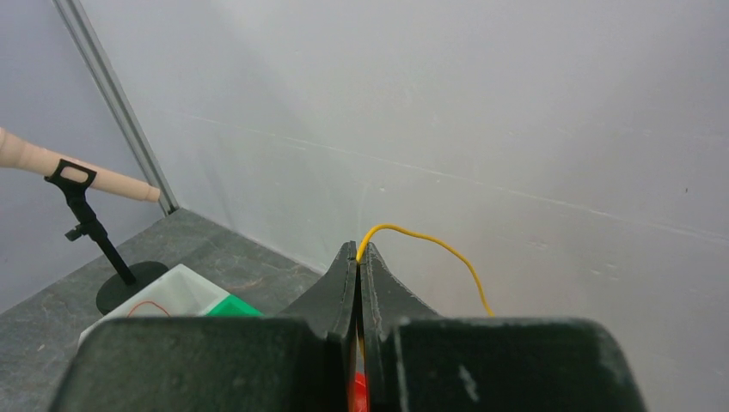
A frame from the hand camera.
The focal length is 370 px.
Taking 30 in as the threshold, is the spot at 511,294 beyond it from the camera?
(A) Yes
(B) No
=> (B) No
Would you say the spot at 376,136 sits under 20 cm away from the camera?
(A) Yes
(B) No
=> (B) No
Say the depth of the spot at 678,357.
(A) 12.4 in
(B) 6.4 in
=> (A) 12.4 in
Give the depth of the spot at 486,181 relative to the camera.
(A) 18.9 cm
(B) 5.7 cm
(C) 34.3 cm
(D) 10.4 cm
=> (C) 34.3 cm
